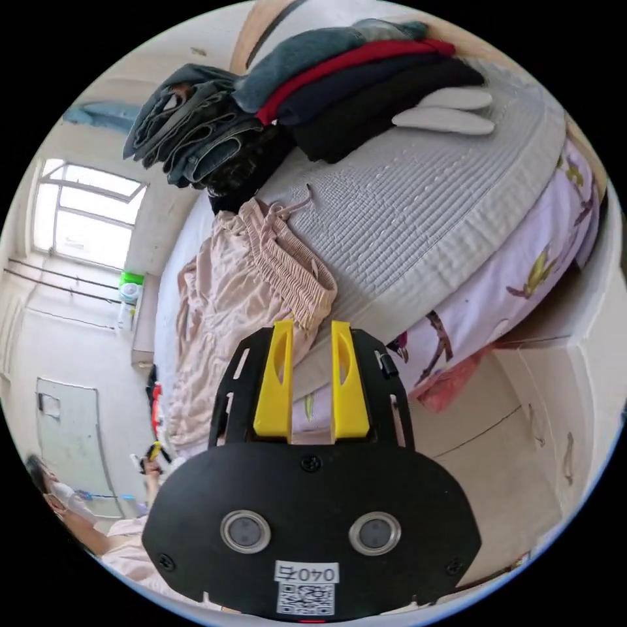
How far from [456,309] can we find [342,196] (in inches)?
7.87

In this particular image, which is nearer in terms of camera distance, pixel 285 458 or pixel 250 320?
pixel 285 458

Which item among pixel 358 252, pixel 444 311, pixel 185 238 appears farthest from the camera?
pixel 185 238

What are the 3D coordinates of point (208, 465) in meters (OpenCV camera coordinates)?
(-0.033, 0.044, 0.040)

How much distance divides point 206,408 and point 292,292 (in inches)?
15.00

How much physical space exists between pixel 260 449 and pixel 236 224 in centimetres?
45.5

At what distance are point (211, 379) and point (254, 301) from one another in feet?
0.751

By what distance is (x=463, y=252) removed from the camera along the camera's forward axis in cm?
12.7

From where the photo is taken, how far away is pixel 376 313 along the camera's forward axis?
0.177 m

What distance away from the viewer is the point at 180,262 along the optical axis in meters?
1.045

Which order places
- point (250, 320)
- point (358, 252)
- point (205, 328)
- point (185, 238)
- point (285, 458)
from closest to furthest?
point (285, 458), point (358, 252), point (250, 320), point (205, 328), point (185, 238)

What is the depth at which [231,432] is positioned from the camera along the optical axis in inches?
2.20

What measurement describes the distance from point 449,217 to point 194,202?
2.162 metres

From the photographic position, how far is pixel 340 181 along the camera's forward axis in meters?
0.224

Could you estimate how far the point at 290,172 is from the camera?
323 mm

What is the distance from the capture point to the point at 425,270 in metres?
0.149

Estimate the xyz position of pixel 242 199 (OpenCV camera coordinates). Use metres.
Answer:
(-0.201, -0.333, 0.417)

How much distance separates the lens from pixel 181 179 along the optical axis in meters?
0.277

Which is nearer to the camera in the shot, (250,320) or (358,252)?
(358,252)

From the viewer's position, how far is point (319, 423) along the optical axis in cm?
21.3

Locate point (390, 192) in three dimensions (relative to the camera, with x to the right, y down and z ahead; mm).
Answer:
(86, -146, 170)

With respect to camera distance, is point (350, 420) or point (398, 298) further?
point (398, 298)

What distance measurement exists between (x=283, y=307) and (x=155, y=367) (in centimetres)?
153.1
